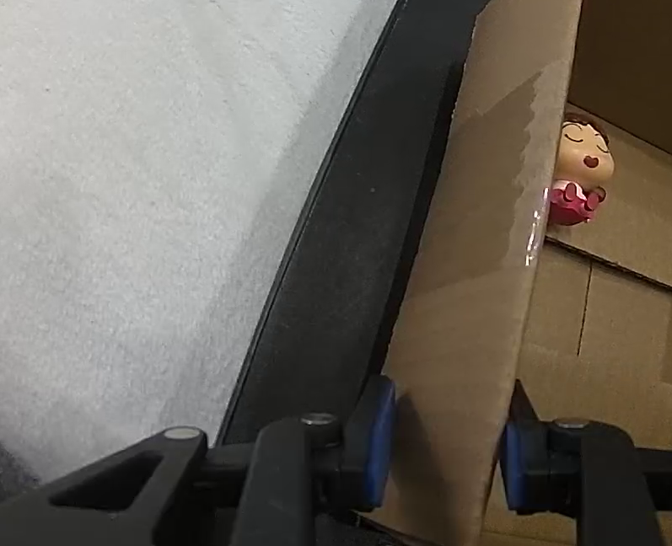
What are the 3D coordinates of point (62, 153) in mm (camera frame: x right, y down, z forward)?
(-94, -39, 199)

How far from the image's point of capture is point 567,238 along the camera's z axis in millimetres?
222

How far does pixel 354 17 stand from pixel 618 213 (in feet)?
0.434

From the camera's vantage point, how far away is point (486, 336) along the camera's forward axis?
12.9cm

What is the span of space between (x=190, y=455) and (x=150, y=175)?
0.440ft

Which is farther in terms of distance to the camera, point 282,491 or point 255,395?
point 255,395

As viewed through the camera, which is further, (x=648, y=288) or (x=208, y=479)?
(x=648, y=288)

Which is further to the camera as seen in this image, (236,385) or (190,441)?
(236,385)

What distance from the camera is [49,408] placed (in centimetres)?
18.0

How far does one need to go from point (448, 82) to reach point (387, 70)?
2.5 centimetres

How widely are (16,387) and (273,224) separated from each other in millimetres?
101

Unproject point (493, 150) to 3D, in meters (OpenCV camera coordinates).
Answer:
(0.040, -0.032, 0.157)

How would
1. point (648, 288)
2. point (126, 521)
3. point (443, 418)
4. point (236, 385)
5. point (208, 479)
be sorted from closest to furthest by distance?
point (126, 521), point (208, 479), point (443, 418), point (236, 385), point (648, 288)

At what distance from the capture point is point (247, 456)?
0.320ft

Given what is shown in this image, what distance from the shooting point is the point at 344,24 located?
236mm

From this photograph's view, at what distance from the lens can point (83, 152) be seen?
0.201 meters

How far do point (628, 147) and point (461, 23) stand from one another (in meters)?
0.090

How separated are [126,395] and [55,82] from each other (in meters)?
0.111

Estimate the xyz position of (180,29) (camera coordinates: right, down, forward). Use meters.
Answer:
(-0.061, -0.089, 0.220)

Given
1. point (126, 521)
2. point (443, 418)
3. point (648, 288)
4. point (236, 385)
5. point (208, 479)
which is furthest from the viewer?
point (648, 288)

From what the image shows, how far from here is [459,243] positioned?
0.159 metres

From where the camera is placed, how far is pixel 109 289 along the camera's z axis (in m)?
0.193

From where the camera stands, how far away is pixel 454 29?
0.248m
